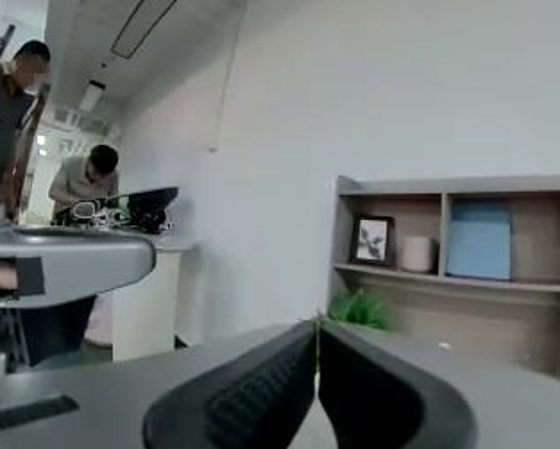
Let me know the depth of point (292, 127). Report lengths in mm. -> Point (292, 127) sits about 1197 mm away.
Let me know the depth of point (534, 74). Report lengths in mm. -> Point (534, 74) sits about 506 mm away.
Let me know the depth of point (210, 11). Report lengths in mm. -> Point (210, 11) sits about 2002 mm away.
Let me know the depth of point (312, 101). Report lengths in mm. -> Point (312, 101) sits about 1127 mm away.
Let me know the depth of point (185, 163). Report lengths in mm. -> Point (185, 163) sits about 1978 mm away.
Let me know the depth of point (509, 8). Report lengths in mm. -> Point (509, 8) sits about 531 mm away.
